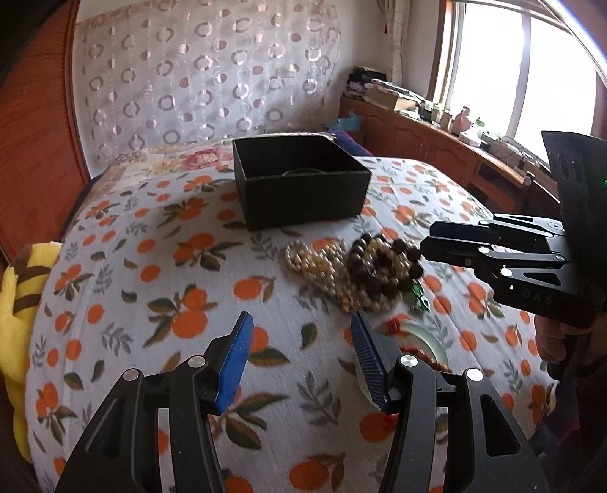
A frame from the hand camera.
Comparing the spot at (310, 428) with the spot at (203, 376), the nearer to the camera is the spot at (203, 376).
The spot at (147, 101) is more remote from the camera than the spot at (339, 328) by 109.2 centimeters.
From the spot at (310, 428) to the spot at (339, 328) it is 7.3 centimeters.
Taking depth into account, the spot at (164, 356) and the spot at (203, 376) are 8.8 centimeters apart.
From the lens, the spot at (276, 400) is about 12.0 centimeters away.
